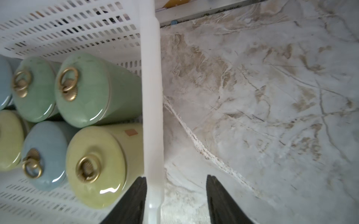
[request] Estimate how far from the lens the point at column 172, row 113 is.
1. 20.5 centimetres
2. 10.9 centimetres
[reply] 1
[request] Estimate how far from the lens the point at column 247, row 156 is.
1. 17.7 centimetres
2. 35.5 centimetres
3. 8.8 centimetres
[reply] 1
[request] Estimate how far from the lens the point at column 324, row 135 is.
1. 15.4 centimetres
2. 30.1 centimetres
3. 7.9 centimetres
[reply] 1
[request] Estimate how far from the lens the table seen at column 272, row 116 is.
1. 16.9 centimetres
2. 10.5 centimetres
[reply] 1
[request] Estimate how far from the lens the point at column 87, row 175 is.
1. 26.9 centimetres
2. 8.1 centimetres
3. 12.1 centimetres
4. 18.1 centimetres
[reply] 3
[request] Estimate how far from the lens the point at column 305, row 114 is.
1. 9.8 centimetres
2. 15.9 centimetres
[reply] 2
